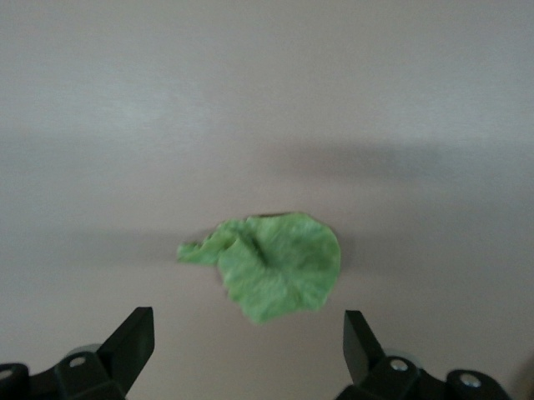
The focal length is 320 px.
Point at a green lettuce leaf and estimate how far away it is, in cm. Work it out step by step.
Location: (277, 262)
Opposite edges: (250, 216), (274, 317)
Size in the image = √((274 − 250)² + (317 − 216)²) = 104 px
Physical size ≈ 10.4 cm
Distance from the camera = focal length × physical size / size in the image = 320 × 10.4 / 104 = 32.0 cm
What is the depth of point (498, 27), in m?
0.27
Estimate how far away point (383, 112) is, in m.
0.28
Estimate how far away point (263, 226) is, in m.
0.30
